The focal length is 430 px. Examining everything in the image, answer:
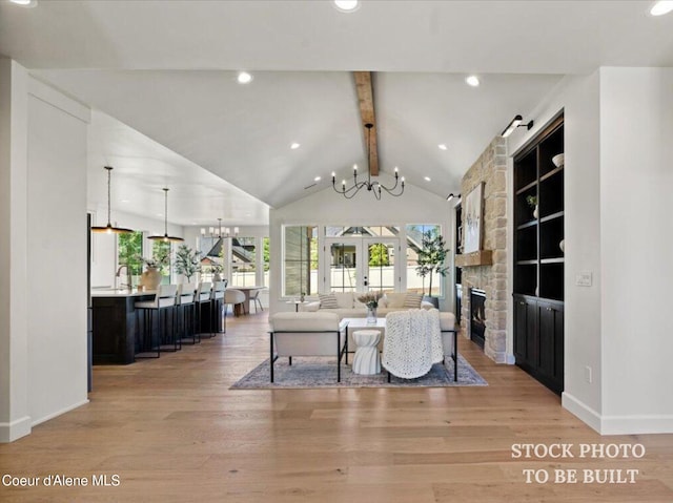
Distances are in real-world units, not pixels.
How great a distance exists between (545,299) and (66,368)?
437cm

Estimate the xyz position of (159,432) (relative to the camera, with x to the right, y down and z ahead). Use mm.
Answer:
(-1303, 1330, 3139)

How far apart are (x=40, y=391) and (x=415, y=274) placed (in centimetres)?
794

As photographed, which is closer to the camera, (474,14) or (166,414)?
(474,14)

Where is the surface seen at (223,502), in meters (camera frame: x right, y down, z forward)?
(-0.58, 1.29, 2.18)

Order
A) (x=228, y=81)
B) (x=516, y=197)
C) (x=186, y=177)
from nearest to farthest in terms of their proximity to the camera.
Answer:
(x=228, y=81), (x=516, y=197), (x=186, y=177)

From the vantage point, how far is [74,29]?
103 inches

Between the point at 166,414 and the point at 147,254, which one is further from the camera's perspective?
the point at 147,254

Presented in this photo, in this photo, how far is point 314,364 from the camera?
207 inches

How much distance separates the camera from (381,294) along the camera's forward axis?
6.12 m

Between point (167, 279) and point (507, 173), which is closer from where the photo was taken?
point (507, 173)

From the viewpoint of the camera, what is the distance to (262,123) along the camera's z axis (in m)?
5.31

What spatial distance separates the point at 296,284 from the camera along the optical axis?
10.4m

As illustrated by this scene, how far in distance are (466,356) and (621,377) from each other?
276 cm

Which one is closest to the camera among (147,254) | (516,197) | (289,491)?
(289,491)

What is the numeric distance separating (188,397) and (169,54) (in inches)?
116

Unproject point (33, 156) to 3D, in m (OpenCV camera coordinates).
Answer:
(-2.31, -0.72, 3.25)

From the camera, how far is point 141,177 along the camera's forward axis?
21.3ft

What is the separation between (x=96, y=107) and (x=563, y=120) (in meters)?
4.23

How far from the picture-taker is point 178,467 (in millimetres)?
2568

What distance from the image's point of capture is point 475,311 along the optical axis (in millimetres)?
6926

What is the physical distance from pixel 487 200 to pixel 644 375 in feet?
10.9

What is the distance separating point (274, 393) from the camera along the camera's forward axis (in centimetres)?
411
